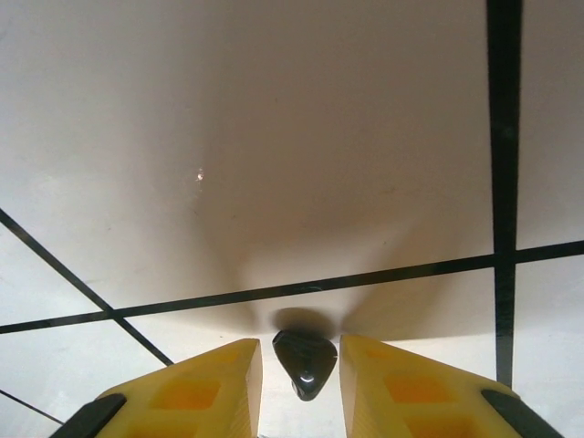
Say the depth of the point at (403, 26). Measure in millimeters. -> I'd say 45mm.
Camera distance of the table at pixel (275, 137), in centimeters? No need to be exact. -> About 6cm from the camera.
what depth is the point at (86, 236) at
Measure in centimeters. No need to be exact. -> That's 8cm.
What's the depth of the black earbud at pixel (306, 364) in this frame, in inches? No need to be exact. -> 3in or so.
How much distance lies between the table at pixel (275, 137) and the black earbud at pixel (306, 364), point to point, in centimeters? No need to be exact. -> About 6cm, straight-line.
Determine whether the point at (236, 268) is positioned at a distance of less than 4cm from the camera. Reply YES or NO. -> NO
